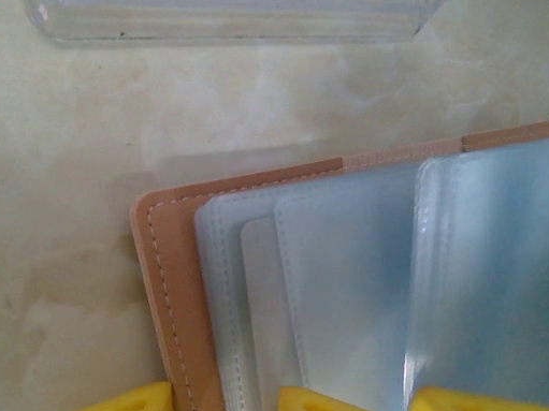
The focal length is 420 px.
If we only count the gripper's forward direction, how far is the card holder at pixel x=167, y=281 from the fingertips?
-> 0.009 m.
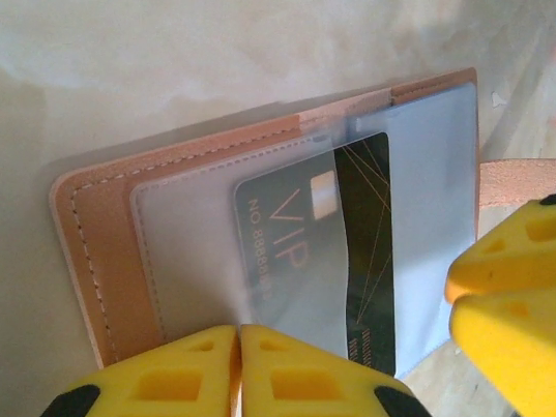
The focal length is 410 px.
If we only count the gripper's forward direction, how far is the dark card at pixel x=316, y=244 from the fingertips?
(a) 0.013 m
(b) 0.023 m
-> (b) 0.023 m
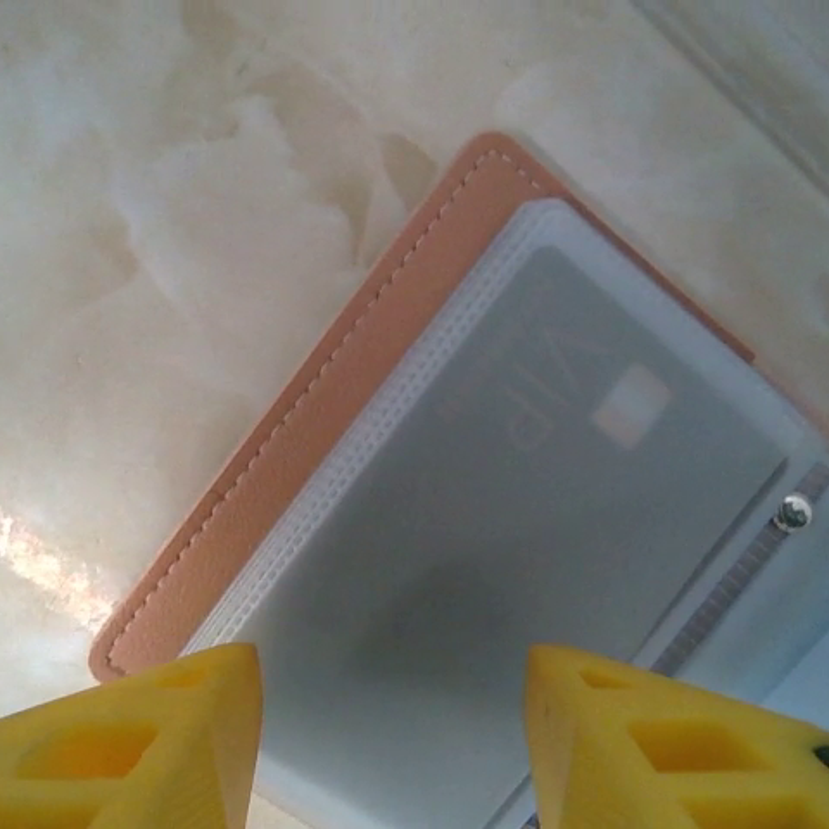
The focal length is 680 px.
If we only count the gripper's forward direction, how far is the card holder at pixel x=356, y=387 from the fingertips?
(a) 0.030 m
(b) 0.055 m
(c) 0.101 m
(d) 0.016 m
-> (a) 0.030 m
